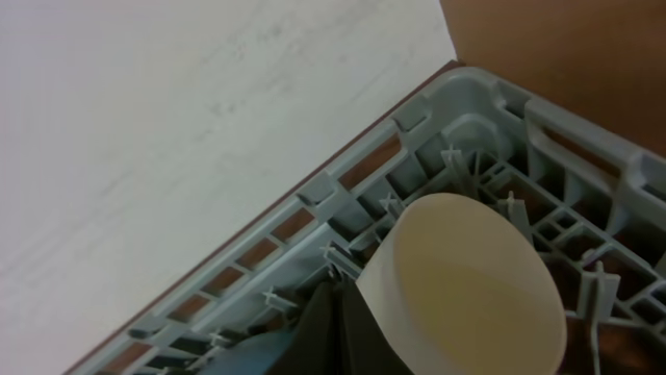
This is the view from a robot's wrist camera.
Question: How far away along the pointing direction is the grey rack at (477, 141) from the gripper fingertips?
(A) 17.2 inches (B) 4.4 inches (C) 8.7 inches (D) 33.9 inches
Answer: (C)

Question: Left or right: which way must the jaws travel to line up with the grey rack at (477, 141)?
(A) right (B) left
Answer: (A)

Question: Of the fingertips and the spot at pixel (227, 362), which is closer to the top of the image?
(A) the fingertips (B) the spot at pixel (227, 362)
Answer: (A)

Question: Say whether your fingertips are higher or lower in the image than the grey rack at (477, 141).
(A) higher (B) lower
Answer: (B)

